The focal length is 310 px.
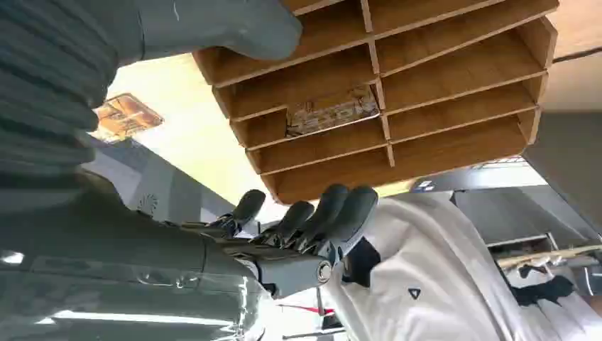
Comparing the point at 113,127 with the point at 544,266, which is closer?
the point at 113,127

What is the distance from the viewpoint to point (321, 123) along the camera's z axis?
172 mm

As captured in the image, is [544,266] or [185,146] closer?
[185,146]

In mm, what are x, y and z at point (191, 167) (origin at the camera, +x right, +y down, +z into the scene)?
(-164, -8, 458)

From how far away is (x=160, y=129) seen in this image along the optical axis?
0.368 metres

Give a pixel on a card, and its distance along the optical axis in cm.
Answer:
[332, 111], 17.9 cm

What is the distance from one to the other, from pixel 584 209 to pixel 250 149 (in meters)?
0.326

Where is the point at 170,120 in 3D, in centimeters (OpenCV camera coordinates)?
(-15.2, -6.0, 35.4)

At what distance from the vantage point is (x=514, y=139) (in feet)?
0.732

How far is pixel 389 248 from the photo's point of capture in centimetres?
73.4

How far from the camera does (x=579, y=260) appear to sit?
231.7cm

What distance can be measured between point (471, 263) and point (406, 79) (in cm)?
65.4

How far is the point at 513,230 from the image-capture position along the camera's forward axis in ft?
9.008

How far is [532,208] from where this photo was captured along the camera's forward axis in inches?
111.82

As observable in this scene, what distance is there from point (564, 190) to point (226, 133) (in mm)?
379

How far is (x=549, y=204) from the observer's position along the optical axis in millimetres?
2807

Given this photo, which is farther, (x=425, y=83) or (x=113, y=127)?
(x=113, y=127)

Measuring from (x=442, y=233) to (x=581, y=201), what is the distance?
1.480 ft
